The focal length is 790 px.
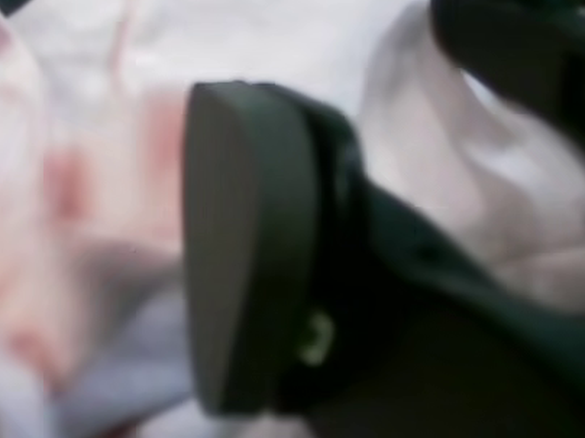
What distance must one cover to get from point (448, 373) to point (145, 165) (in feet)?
0.426

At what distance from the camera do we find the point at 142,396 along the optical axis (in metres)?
0.187

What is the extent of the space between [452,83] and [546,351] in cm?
17.5

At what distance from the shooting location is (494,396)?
7.6cm

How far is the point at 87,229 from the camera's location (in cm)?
18.7

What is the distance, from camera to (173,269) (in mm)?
190

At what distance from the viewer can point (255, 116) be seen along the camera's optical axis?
3.71 inches

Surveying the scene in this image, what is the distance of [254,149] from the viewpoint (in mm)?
91

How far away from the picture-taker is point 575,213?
239mm

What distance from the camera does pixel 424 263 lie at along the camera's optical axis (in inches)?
3.45

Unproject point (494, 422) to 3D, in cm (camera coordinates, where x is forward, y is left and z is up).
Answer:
(7.6, -1.6, -1.7)

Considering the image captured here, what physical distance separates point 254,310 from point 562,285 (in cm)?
16.5

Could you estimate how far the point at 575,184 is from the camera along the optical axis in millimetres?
240

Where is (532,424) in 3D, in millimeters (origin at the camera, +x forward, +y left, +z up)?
(72, -18, -16)

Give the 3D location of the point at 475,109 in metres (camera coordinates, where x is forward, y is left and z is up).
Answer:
(0.239, -0.047, 0.031)
